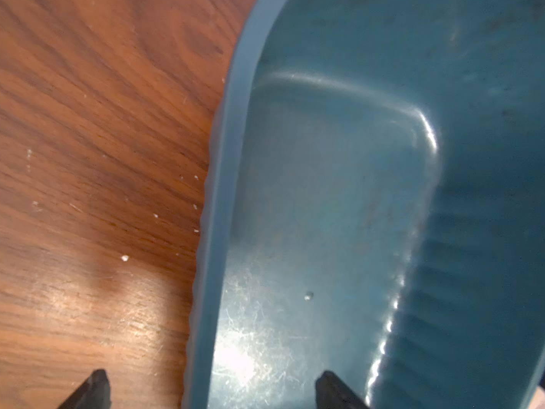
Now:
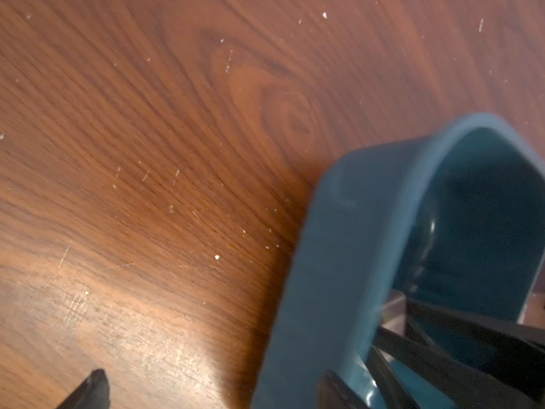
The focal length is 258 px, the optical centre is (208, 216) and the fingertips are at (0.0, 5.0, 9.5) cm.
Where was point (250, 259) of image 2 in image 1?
[174, 250]
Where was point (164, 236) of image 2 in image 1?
[37, 246]
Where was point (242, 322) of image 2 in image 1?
[183, 332]
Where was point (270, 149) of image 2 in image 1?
[166, 89]
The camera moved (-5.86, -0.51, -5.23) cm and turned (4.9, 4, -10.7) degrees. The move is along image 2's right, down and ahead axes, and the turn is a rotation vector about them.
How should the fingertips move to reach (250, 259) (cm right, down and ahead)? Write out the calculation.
Match in image 1: (174, 250)
Lens distortion: small
Corrected for the turn = (174, 250) rotated by (-4.9, -4, 10.7) degrees = (147, 264)
Shift in x = 147 - 250 = -103 px
Pixels from centre = 147 - 208 = -61 px
Depth = (focal length · move right - pixels from centre · move ahead) / shift = (258 · (-5.86) - (-61) · (-5.23)) / (-103) = (-1511.88 - 319.03) / (-103) = -1830.91 / (-103) = 17.8 cm
Right of the camera ≈ 2.9 cm
Down from the camera ≈ 2.8 cm
Offset = (right, down, depth) - fingertips = (2.9, 2.8, 17.8) - (0.0, 5.0, 9.5) = (2.9, -2.2, 8.3) cm
Is that point where the fingertips would close? no
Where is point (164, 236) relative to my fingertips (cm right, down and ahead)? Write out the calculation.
Match in image 1: (37, 246)
Lens distortion: small
Corrected for the turn = (37, 246) rotated by (-4.9, -4, 10.7) degrees = (3, 234)
Shift in x = 3 - 164 = -161 px
Pixels from centre = 3 - 208 = -205 px
Depth = (focal length · move right - pixels from centre · move ahead) / shift = (258 · (-5.86) - (-205) · (-5.23)) / (-161) = (-1511.88 - 1072.15) / (-161) = -2584.03 / (-161) = 16.0 cm
Right of the camera = (x - centre x) · depth / focal length = (164 - 208) · 16.0 / 258 = -2.7 cm
Down from the camera = (y - centre y) · depth / focal length = (236 - 216) · 16.0 / 258 = 1.2 cm
Offset = (right, down, depth) - fingertips = (-2.7, 1.2, 16.0) - (0.0, 5.0, 9.5) = (-2.7, -3.8, 6.5) cm
Is that point where the fingertips would close? no
